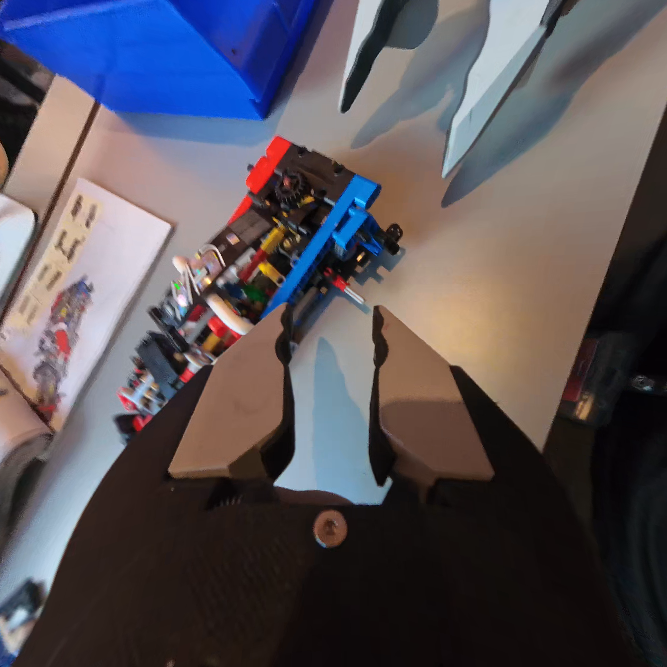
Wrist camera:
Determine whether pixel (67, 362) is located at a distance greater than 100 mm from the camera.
yes

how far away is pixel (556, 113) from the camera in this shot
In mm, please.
approximately 170 mm

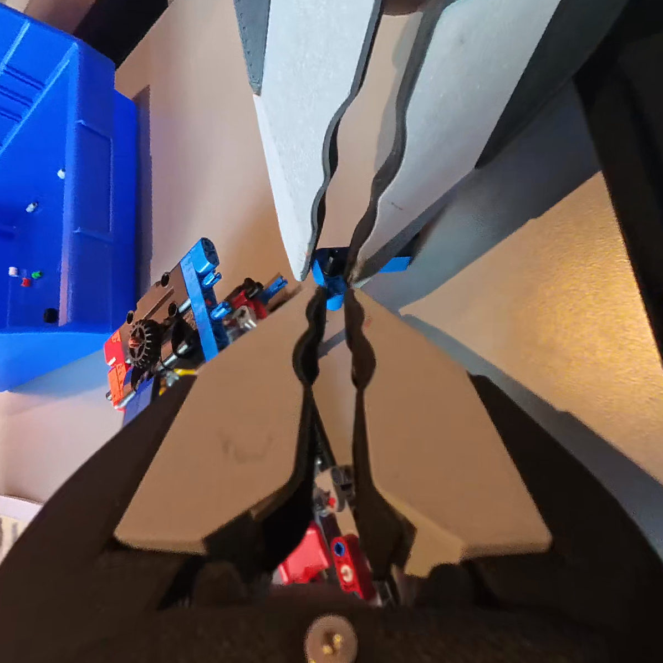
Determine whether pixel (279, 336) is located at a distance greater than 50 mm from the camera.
yes

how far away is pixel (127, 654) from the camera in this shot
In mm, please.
approximately 49 mm

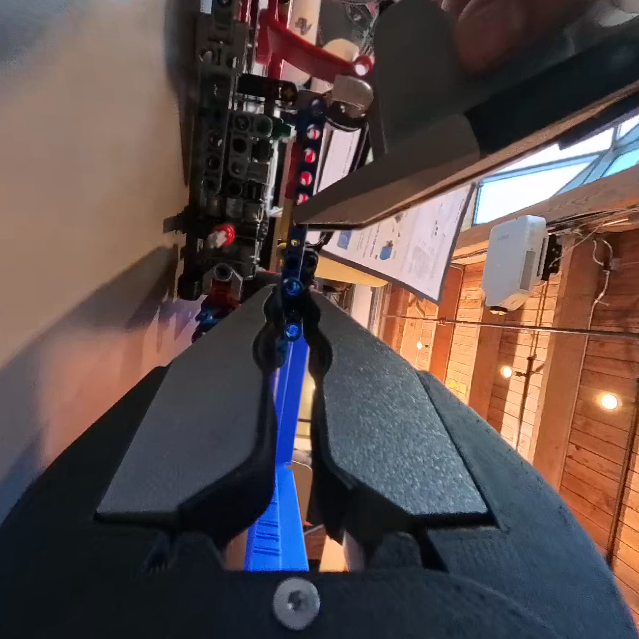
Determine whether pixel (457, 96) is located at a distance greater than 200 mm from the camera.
no

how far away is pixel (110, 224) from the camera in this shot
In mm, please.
approximately 84 mm

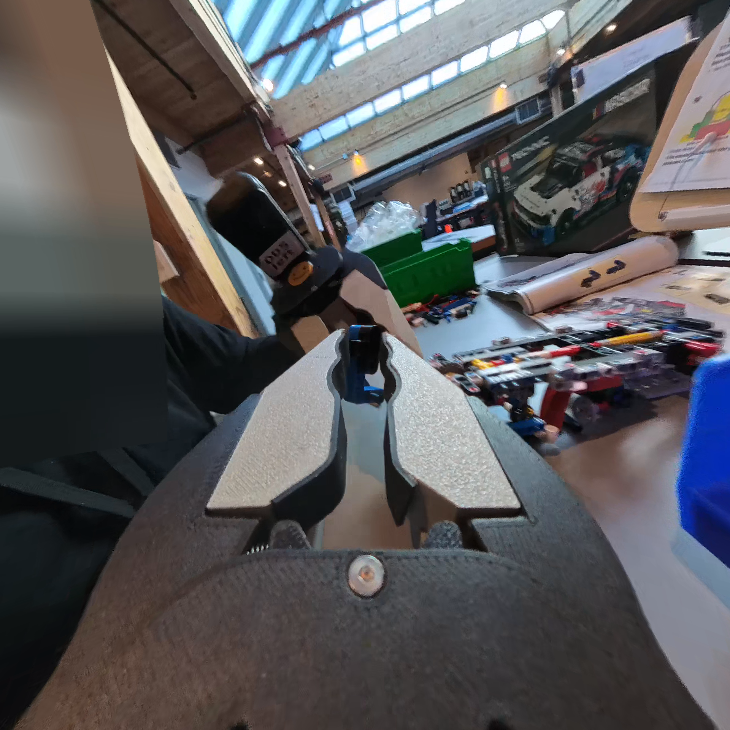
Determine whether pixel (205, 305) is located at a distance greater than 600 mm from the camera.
yes

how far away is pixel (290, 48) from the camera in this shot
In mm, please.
approximately 4397 mm

